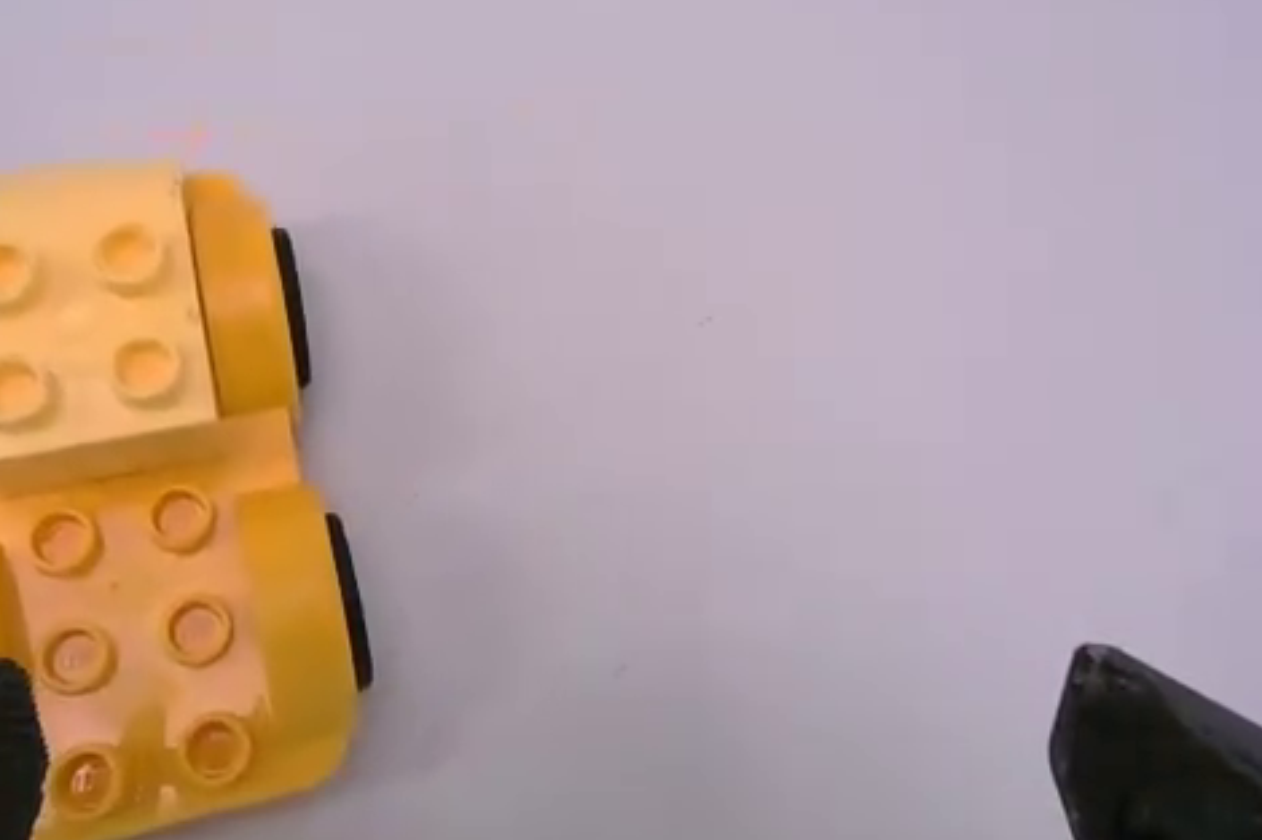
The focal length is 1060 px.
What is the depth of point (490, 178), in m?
0.20
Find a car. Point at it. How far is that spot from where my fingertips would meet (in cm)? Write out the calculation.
Where the fingertips would meet: pixel (545, 712), depth ≈ 9.5 cm
Car: pixel (84, 334), depth ≈ 13.6 cm
Ahead = object depth − fingertip depth = 13.6 − 9.5 = 4.1 cm
Right of the fingertips ≈ -6.0 cm
Down from the fingertips ≈ -3.4 cm
Distance = √(ahead² + right² + down²) = √(4.1² + (-6.0)² + (-3.4)²) = 8.0 cm
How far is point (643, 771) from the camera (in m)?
0.17
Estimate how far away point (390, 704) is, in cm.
16.6
